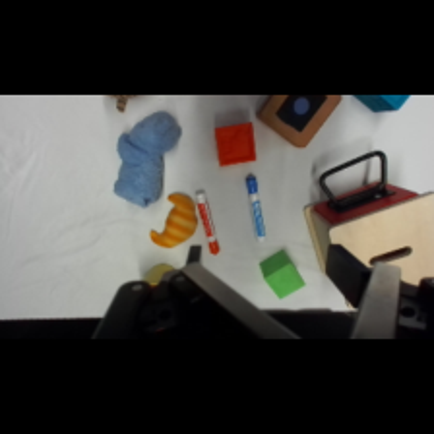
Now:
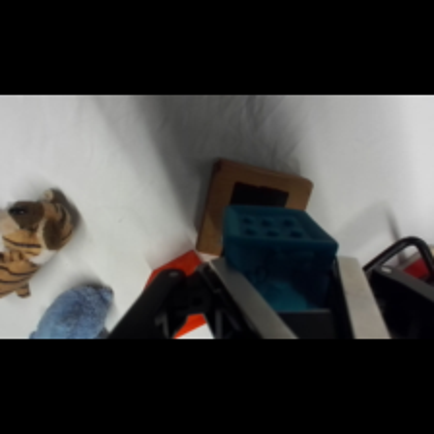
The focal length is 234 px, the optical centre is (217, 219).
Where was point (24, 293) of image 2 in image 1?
[122, 108]
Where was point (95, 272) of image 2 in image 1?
[177, 113]
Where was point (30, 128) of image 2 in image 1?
out of view
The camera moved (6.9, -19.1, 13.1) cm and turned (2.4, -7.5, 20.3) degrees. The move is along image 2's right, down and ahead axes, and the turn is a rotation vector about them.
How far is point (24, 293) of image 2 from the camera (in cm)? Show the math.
In image 1: (122, 108)
Lens distortion: small
Without the rotation = (122, 108) rotated by (-2.4, 7.5, -20.3) degrees = (128, 157)
Disparity in y = 157 − 293 = -136 px
Pixels from centre = 157 − 219 = -62 px
Depth = (focal length × move down − pixels from centre × move ahead) ÷ disparity = (234 × (-19.1) − (-62) × 13.1) ÷ (-136) = (-4469.4 − (-812.2)) ÷ (-136) = -3657.2 ÷ (-136) = 26.9 cm
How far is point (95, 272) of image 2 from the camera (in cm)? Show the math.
In image 1: (177, 113)
Lens distortion: small
Without the rotation = (177, 113) rotated by (-2.4, 7.5, -20.3) degrees = (177, 141)
Disparity in y = 141 − 272 = -131 px
Pixels from centre = 141 − 219 = -78 px
Depth = (focal length × move down − pixels from centre × move ahead) ÷ disparity = (234 × (-19.1) − (-78) × 13.1) ÷ (-131) = (-4469.4 − (-1021.8)) ÷ (-131) = -3447.6 ÷ (-131) = 26.3 cm
